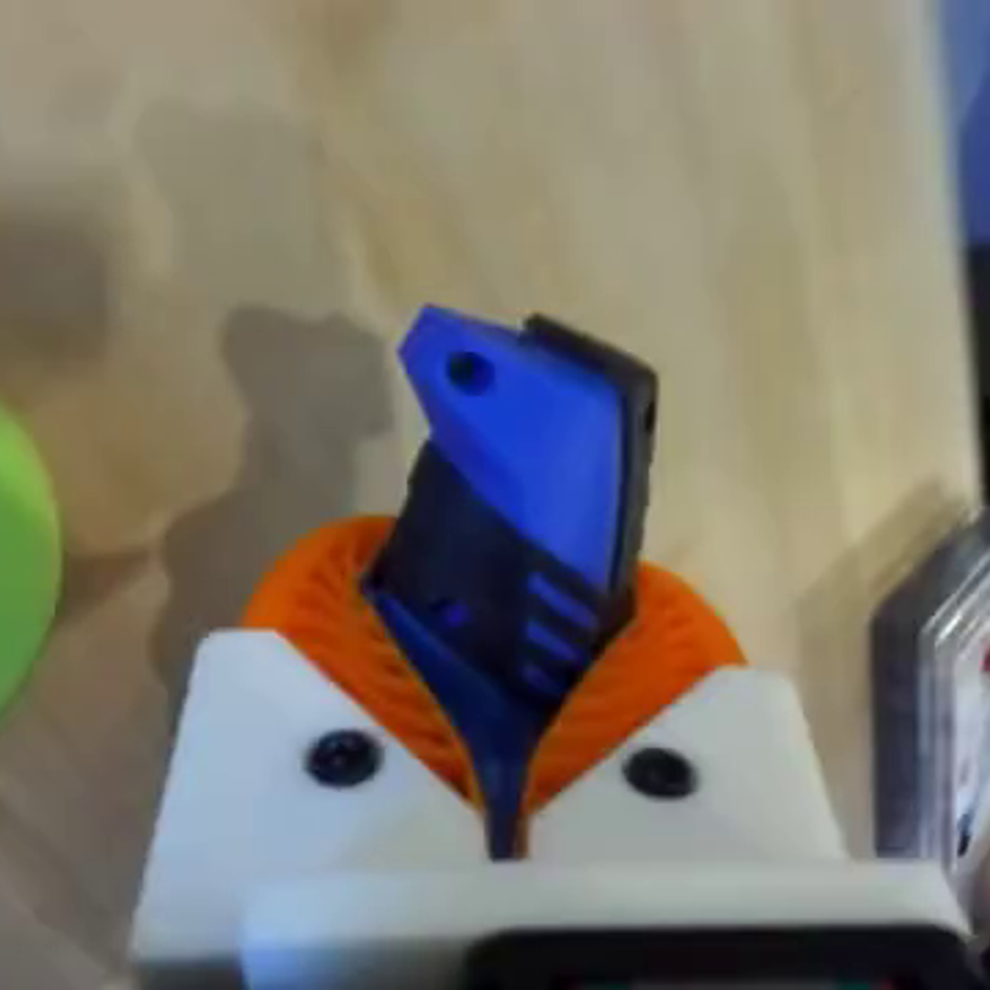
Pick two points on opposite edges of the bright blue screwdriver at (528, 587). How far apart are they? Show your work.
Actual size ≈ 4.5 cm
Opposite edges: (372, 564), (631, 603)
Apparent size = √((631 − 372)² + (603 − 564)²) = 262 px
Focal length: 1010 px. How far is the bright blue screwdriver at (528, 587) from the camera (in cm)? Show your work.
Distance = focal length × actual size ÷ apparent size = 1010 × 4.5 ÷ 262 = 17.3 cm
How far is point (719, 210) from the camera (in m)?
0.331
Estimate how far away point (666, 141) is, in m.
0.306
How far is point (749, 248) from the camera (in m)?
0.346
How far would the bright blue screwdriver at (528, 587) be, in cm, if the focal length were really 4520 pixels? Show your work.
Distance = focal length × actual size ÷ apparent size = 4520 × 4.5 ÷ 262 = 77.6 cm
